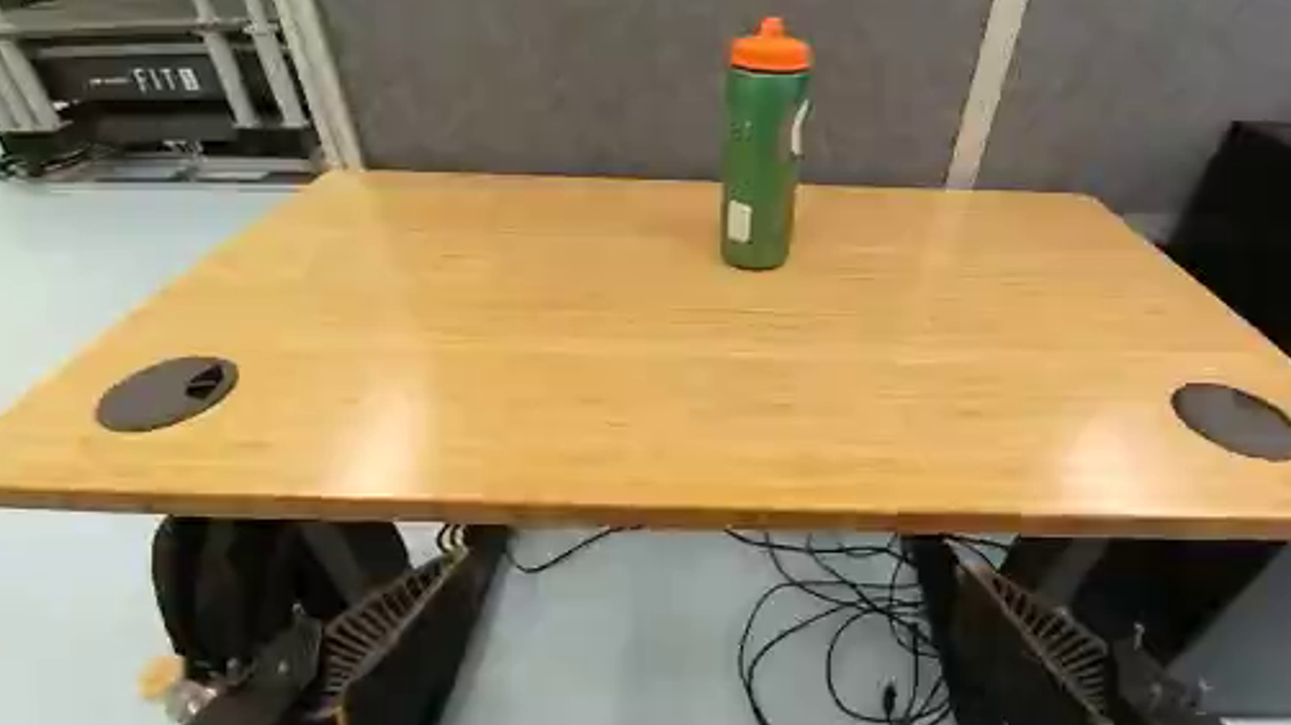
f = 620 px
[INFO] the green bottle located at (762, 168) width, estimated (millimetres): 71
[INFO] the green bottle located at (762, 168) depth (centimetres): 56.5
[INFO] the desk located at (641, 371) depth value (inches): 19.6
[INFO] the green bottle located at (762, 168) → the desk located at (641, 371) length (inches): 9.0
